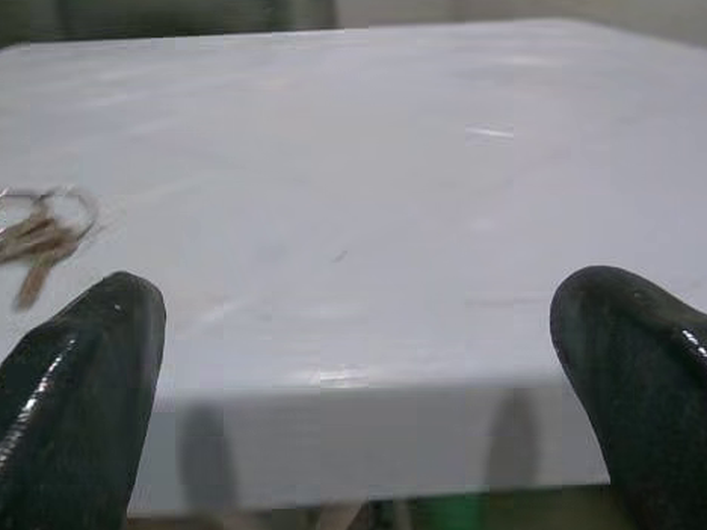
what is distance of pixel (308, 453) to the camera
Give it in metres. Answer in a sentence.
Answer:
Pixel (308, 453) is at a depth of 0.170 metres.
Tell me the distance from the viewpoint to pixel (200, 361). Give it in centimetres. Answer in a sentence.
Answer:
The depth of pixel (200, 361) is 17.4 centimetres.
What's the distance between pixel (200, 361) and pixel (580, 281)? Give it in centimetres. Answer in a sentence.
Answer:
The estimated distance from pixel (580, 281) to pixel (200, 361) is 11.3 centimetres.
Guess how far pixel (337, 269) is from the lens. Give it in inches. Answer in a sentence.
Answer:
In this image, the depth of pixel (337, 269) is roughly 8.7 inches.
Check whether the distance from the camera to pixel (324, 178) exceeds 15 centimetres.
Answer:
yep
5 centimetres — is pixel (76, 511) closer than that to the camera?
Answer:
nope
